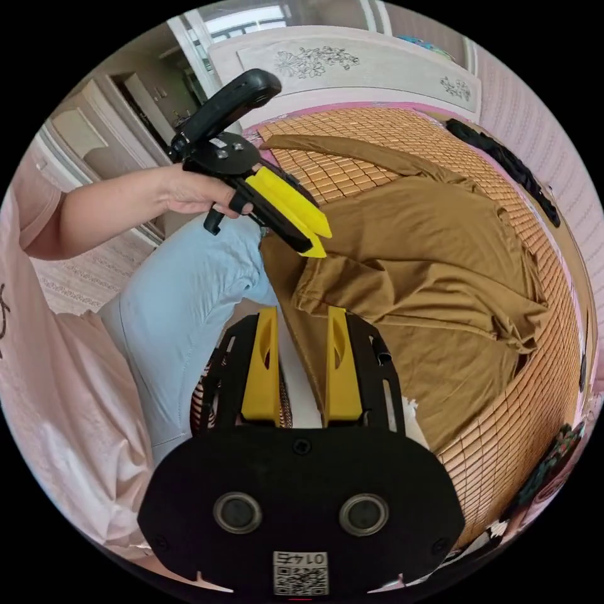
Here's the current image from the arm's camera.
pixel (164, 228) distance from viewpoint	122.2 centimetres.
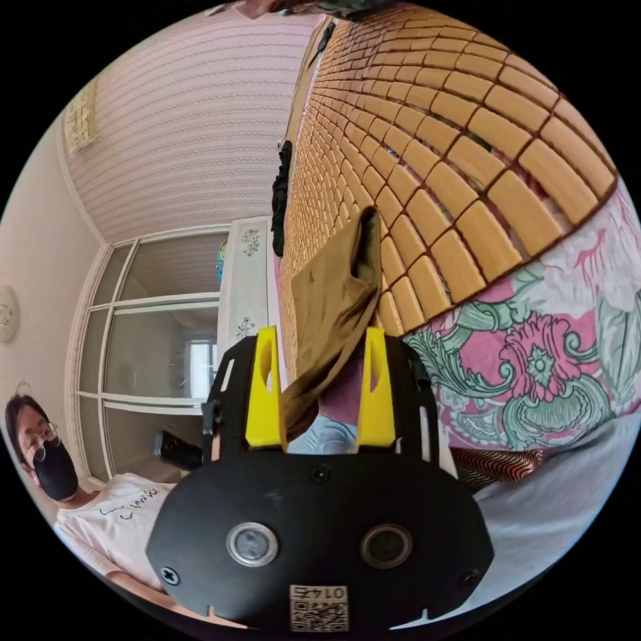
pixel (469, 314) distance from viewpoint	8.3 centimetres.
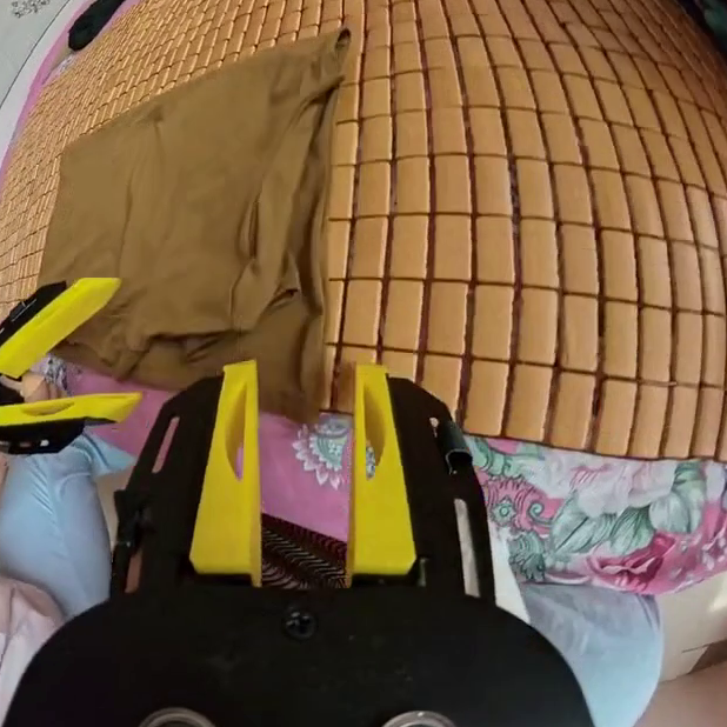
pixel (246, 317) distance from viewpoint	20.9 centimetres.
